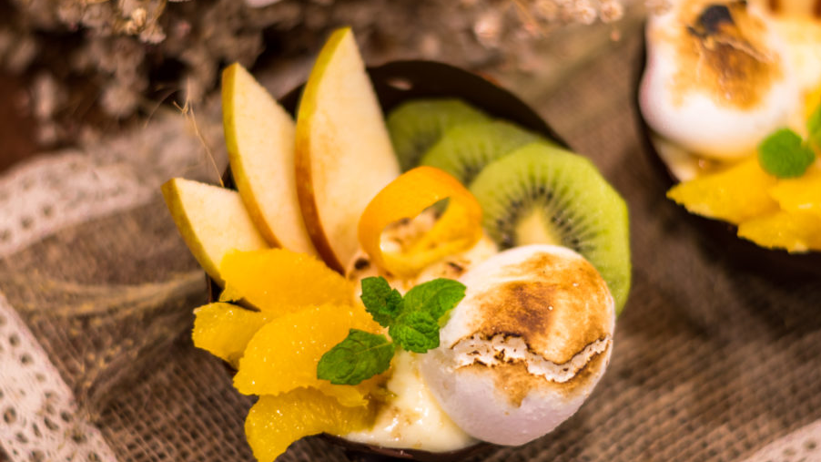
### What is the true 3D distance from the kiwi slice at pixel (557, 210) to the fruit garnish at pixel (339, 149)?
About 6.1 cm apart.

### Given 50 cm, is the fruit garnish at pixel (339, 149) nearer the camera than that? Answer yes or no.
yes

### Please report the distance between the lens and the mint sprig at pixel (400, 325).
It's roughly 23.3 cm from the lens.

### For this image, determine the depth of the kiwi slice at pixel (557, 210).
It's roughly 26.6 cm from the lens.

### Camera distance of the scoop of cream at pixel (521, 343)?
23.1 cm.

